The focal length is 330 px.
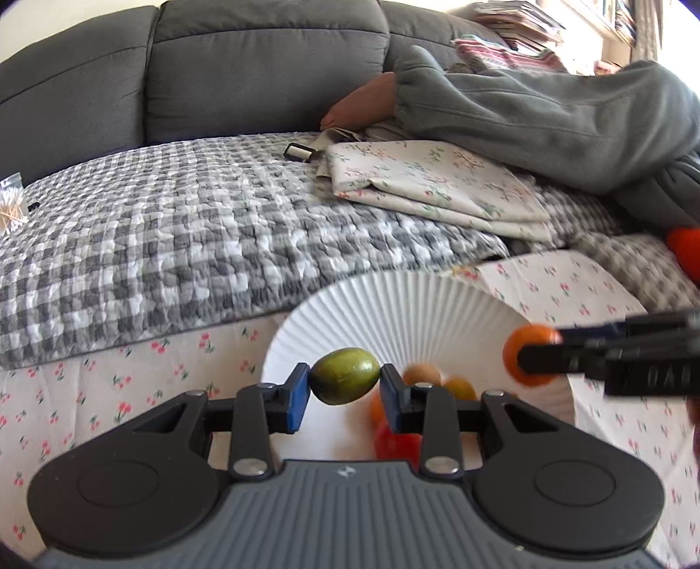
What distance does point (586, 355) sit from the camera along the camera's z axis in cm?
12.4

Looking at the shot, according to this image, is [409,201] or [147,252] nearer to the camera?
[147,252]

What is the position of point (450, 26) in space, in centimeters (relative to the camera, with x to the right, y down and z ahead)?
(31.8, -81.0, 69.7)

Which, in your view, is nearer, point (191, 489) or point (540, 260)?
point (191, 489)

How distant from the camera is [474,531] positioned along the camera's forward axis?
4.2cm

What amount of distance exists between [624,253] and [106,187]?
30.37 inches

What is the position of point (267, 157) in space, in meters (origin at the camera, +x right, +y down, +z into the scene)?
(-0.131, -0.230, 0.504)

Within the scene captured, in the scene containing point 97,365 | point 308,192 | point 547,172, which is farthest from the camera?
point 547,172

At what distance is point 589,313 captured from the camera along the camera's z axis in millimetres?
299

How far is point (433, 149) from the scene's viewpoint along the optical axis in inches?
19.13

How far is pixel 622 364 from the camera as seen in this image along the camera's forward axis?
0.098 m

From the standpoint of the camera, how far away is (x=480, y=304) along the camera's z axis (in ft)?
0.860

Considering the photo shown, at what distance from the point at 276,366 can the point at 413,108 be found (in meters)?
0.491

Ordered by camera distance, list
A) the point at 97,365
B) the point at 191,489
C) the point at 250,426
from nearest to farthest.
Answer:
the point at 191,489, the point at 250,426, the point at 97,365

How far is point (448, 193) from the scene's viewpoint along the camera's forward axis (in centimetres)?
36.7

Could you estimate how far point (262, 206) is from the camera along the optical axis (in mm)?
328

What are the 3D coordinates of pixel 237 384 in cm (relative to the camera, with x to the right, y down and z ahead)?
(-8.0, 6.7, 22.7)

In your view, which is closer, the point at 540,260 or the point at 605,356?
the point at 605,356

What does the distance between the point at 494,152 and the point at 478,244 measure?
0.762ft

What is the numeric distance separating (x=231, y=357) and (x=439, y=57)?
0.922 m

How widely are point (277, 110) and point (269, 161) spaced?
236 mm

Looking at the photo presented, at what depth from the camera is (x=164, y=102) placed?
54.8 centimetres

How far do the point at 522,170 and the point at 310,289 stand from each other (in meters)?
0.450
